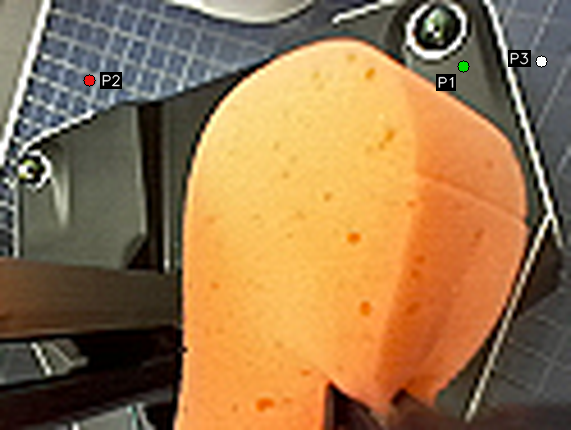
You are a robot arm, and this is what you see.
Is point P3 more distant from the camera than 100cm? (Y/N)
N

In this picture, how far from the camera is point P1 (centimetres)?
38cm

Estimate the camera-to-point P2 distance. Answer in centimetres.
89cm

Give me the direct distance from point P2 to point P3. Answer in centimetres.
87cm

